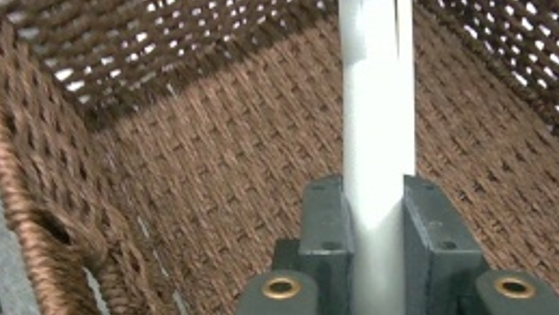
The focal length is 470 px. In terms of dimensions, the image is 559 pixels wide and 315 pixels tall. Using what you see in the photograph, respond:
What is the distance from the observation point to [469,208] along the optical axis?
9.98 inches

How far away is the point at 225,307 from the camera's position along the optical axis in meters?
0.246

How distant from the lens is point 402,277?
92mm

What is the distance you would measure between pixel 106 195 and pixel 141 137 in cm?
7.0

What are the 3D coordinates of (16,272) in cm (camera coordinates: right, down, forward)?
(-54.1, 24.1, 101.6)

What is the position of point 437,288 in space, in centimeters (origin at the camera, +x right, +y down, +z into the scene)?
(2.6, 2.2, 7.5)

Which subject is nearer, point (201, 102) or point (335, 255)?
point (335, 255)

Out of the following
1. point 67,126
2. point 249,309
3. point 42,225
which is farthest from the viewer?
point 67,126

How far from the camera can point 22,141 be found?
0.640 feet

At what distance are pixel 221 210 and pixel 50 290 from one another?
0.436ft

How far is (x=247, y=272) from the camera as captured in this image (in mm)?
254

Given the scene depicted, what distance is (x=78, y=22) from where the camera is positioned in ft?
0.901

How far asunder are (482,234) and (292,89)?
150 mm

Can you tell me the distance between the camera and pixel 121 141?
0.309 metres

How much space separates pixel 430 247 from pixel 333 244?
1.6 cm

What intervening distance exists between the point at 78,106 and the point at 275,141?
0.410 ft

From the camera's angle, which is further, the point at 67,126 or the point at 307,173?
the point at 307,173

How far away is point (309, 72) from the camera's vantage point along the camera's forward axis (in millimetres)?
318

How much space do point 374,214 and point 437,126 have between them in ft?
0.674

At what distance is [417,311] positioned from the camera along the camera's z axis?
8.1 centimetres

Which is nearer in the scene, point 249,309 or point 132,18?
point 249,309

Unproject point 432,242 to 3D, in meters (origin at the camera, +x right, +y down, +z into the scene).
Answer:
(0.026, 0.015, 0.077)

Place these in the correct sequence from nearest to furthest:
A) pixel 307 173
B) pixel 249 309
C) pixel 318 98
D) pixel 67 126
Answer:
pixel 249 309 < pixel 67 126 < pixel 307 173 < pixel 318 98
